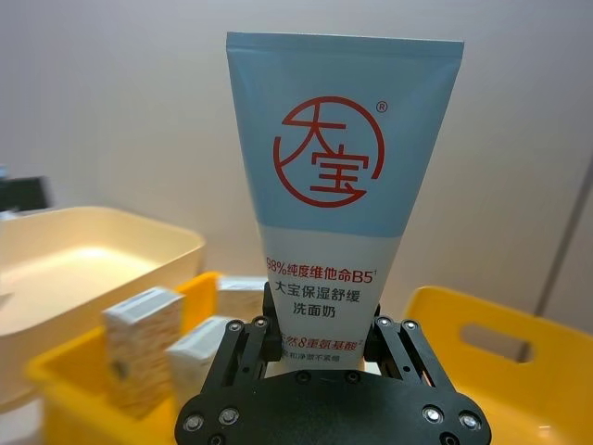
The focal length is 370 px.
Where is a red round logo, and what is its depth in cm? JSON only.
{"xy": [340, 164], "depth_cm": 12.2}
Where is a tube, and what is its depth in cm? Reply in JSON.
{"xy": [340, 113], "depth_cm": 11.5}
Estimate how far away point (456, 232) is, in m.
0.440
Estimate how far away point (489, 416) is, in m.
0.408
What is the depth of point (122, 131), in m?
0.602
